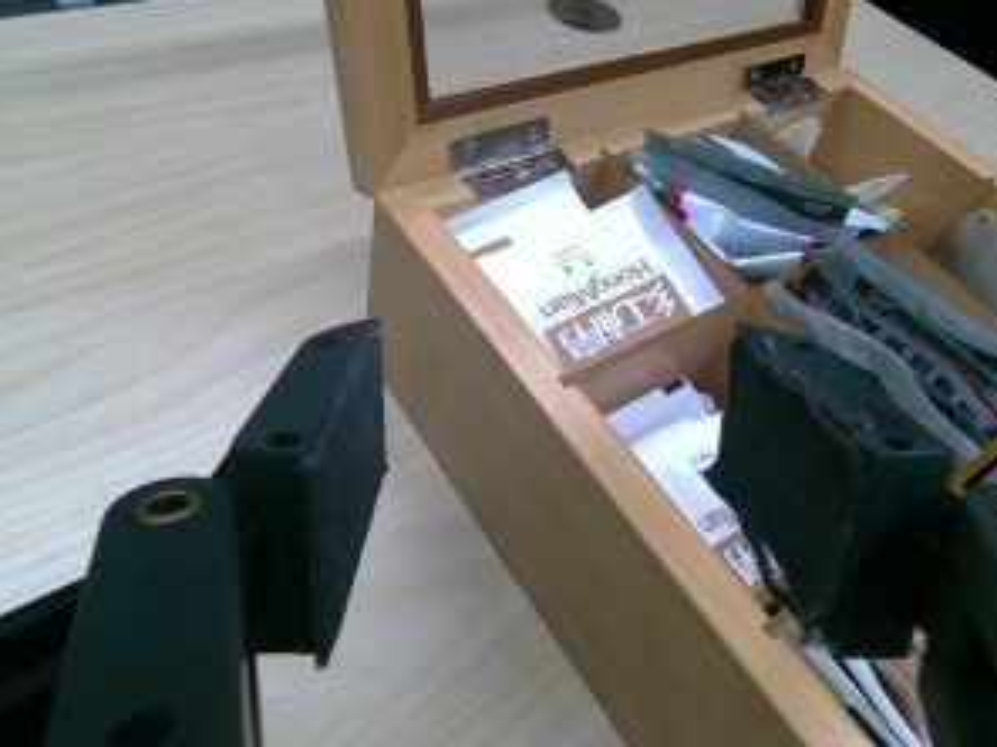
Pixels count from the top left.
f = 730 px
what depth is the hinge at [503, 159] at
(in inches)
9.1 in.

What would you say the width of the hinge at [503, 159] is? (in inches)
0.7 in.

